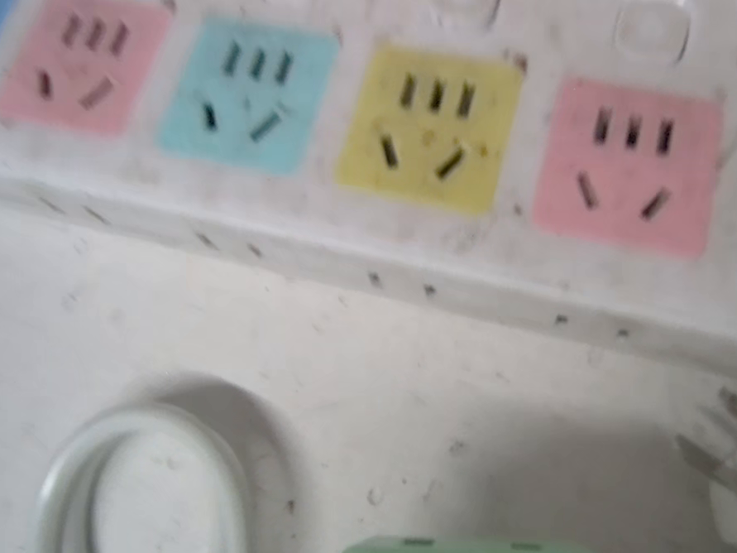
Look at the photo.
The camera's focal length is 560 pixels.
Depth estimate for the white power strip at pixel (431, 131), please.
That's 12.0cm.
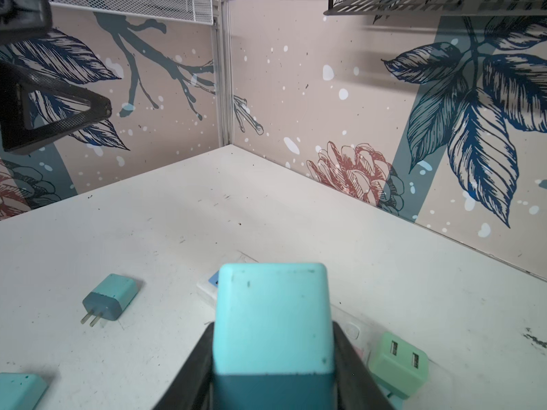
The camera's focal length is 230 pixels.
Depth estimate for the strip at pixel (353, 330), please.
That's 27.1cm.
